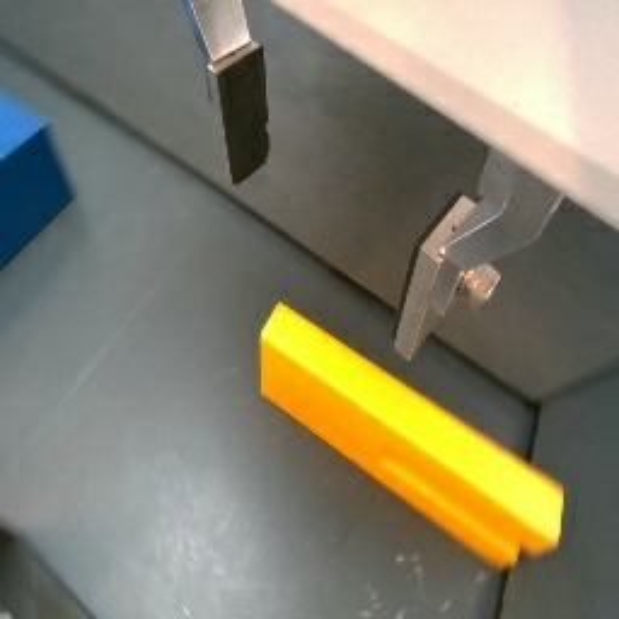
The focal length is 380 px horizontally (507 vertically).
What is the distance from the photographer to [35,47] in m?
0.364

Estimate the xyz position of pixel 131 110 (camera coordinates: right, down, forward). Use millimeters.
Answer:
(-150, -131, 328)

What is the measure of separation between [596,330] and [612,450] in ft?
0.176

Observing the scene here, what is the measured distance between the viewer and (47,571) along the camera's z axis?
18.1 cm

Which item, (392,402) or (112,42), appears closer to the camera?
(392,402)

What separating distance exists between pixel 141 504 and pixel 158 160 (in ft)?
0.708

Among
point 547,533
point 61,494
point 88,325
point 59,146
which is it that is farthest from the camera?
point 59,146

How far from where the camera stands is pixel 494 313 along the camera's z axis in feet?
0.787

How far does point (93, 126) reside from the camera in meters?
0.337

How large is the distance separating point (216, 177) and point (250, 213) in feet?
0.115

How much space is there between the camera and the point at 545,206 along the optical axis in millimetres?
84

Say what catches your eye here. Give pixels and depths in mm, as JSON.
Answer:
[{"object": "board", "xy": [25, 184], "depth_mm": 259}]

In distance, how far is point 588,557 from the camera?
17.5 cm

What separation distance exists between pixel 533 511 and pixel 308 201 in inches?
7.66

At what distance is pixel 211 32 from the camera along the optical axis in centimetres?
11.2

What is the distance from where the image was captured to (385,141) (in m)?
0.253

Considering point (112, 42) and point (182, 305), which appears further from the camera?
point (112, 42)

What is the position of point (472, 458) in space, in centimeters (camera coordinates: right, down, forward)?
(7.8, 5.1, 17.2)
